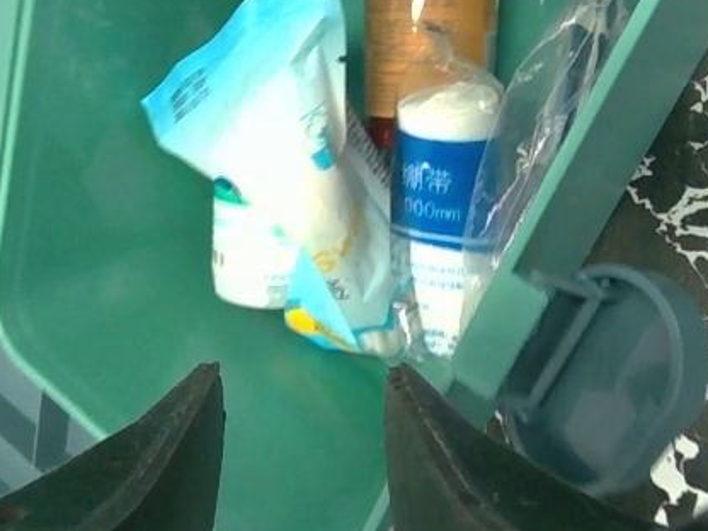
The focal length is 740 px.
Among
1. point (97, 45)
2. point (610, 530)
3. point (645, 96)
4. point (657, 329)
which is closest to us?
point (610, 530)

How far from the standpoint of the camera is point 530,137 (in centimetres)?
19.8

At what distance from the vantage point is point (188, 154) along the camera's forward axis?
0.24 m

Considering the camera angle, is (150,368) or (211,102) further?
(150,368)

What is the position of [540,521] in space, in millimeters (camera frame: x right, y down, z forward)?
(18, 25, 73)

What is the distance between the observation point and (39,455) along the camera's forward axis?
0.45 m

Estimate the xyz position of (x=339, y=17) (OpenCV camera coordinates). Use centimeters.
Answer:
(-0.4, -6.6, 20.0)

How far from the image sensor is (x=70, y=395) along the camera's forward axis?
0.783ft

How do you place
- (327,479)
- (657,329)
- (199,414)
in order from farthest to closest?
(327,479) → (657,329) → (199,414)

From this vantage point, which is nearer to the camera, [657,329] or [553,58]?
[657,329]

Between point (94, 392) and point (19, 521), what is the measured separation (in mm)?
184

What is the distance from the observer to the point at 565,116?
193 mm

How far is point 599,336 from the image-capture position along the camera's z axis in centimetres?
15.0

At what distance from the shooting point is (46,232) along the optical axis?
0.810 ft

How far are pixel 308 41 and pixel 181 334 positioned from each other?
13.2 cm

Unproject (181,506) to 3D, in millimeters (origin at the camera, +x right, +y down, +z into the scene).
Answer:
(-23, 32, 96)

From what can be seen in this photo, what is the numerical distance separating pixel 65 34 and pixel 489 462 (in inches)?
7.23

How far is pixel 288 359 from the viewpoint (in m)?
0.30

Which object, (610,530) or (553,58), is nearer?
(610,530)

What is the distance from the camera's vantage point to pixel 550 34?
0.610 feet

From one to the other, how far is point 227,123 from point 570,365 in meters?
0.13

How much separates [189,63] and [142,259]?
0.261 feet

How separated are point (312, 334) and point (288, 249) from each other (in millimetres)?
40
